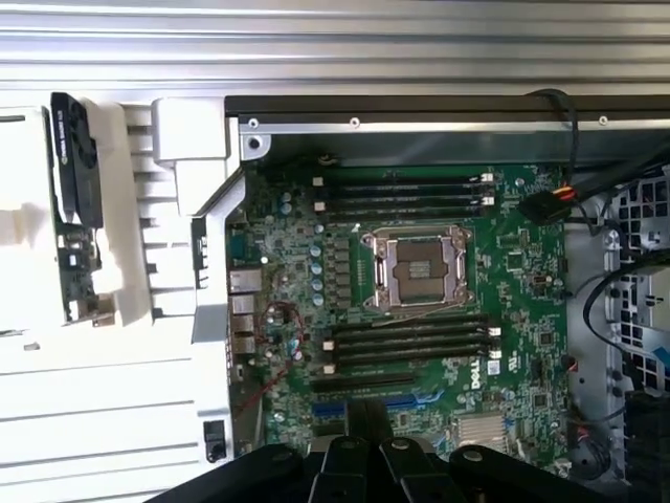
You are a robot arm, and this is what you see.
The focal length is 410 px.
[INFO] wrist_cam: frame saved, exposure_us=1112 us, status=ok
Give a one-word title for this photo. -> Motherboard
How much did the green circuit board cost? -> The photo can't tell us what the board cost.
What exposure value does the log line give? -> 1112 us
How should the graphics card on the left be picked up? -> By its edges, avoiding the contacts
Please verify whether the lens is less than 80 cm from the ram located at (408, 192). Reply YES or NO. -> YES
